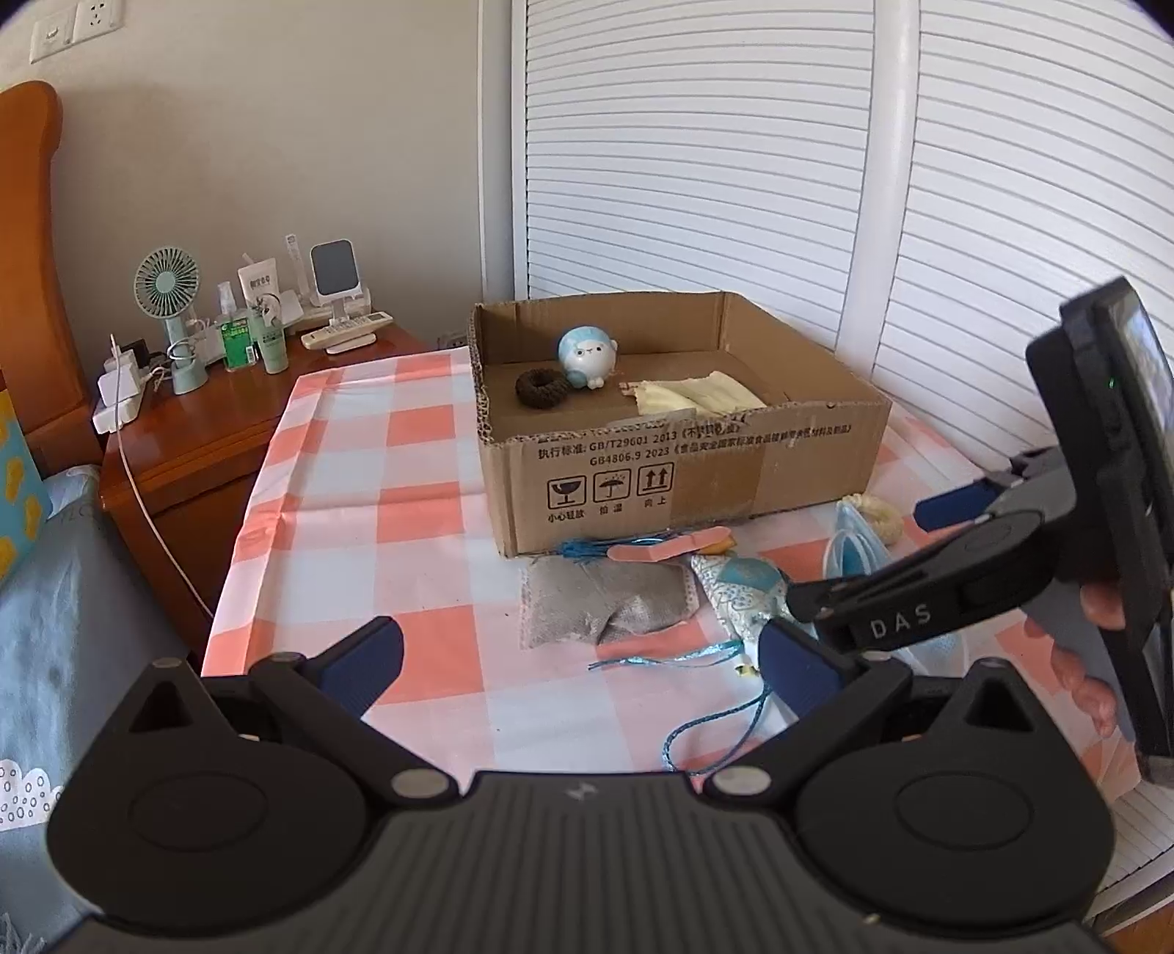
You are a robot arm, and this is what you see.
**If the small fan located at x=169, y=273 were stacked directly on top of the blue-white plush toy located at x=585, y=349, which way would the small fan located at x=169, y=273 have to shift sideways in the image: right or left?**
Right

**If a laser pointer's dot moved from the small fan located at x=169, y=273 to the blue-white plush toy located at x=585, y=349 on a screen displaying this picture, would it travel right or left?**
Right

